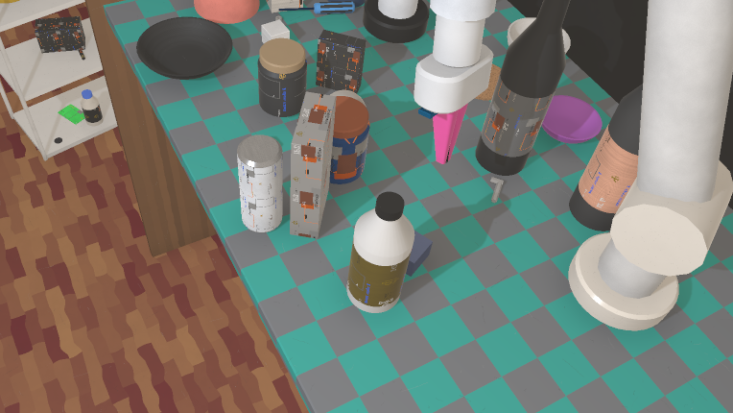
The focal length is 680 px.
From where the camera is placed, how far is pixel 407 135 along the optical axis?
1.03 meters

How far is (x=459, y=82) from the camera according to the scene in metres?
0.71

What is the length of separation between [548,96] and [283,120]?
385 mm

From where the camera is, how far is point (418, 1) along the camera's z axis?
1.19m

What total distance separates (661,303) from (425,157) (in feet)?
1.22

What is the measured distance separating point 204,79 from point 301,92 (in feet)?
0.56

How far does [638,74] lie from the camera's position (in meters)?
1.28

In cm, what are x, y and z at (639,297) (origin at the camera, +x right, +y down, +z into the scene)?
(33.3, 11.0, 83.7)

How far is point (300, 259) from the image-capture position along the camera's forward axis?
0.87 meters

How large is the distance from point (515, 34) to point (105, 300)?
1268mm

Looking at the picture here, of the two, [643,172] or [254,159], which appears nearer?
[643,172]

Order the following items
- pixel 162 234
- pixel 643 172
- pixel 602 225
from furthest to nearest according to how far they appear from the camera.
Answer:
1. pixel 162 234
2. pixel 602 225
3. pixel 643 172

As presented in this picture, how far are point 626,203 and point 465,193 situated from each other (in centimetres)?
26.4

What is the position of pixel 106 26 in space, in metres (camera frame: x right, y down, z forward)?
(-0.505, -0.350, 1.326)

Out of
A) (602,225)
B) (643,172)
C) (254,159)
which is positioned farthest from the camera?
(602,225)

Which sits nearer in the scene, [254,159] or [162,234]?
[254,159]

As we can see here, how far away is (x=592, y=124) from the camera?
106.0 cm

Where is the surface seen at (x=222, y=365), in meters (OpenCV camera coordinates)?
(-0.367, 0.403, 1.730)

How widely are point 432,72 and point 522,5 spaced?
88.4 centimetres

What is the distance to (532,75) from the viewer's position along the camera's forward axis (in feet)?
2.80

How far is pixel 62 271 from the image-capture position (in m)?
1.86

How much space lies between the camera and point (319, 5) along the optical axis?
3.882 ft

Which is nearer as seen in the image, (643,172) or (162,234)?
(643,172)
